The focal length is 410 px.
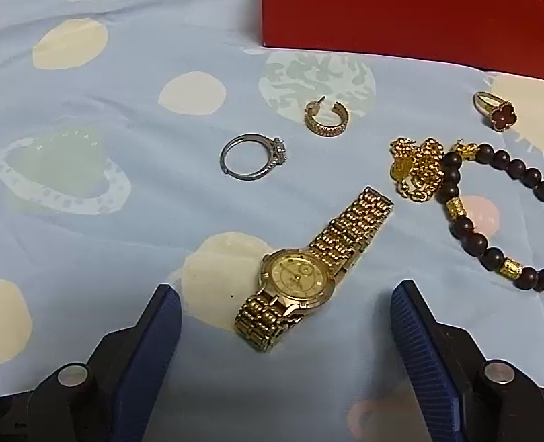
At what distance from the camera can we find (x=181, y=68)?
0.182 metres

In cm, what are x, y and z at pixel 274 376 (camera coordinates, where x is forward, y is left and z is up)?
(11.5, 0.0, -4.5)

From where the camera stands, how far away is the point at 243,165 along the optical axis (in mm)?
154

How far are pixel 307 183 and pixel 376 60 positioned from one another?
0.265 feet

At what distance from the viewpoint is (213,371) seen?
11.6cm

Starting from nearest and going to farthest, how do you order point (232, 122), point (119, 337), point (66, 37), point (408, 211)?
point (119, 337) → point (408, 211) → point (232, 122) → point (66, 37)

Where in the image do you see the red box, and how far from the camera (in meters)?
(448,18), 0.164 meters

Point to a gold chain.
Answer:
(415, 164)

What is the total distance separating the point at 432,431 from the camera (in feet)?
0.263

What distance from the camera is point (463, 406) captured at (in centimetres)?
7.0

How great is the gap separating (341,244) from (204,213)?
0.048m

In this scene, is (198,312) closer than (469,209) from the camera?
Yes

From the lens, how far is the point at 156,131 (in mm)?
162

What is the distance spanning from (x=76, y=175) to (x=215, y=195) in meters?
0.057

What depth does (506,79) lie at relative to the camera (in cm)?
18.3

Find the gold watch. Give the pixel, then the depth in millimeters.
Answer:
(312, 269), 126 millimeters

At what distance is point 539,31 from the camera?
15.8 centimetres

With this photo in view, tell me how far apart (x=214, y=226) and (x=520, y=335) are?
0.364 ft

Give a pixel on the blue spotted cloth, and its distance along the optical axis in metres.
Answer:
(17,154), 0.155 metres

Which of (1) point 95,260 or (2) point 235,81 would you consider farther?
(2) point 235,81

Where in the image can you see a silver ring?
(251,156)

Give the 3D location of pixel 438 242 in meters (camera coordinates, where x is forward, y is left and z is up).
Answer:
(0.138, -0.058, -0.008)
